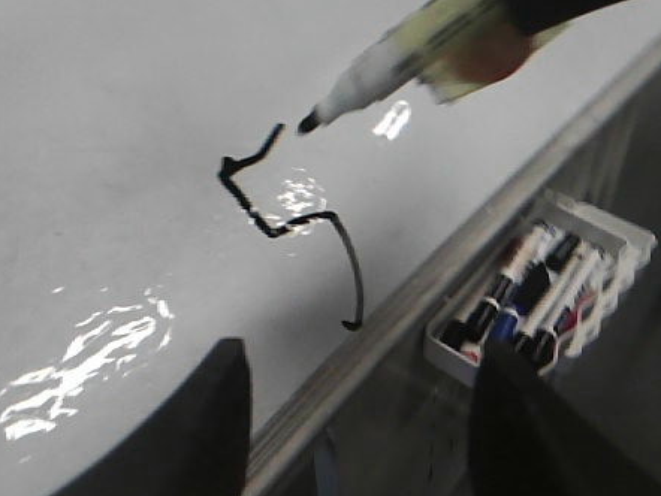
depth from camera for point <53, 298>
(in mm)
That's 279 mm.
Pick the nearer of point <8, 484> and point <443, 138>.
Point <8, 484> sits closer.
For this image, determine the depth of point <512, 169>. (in mm)
434 mm or so.
How far from point <53, 298> is point <443, 138>? (in mm)
Estimated: 223 mm.
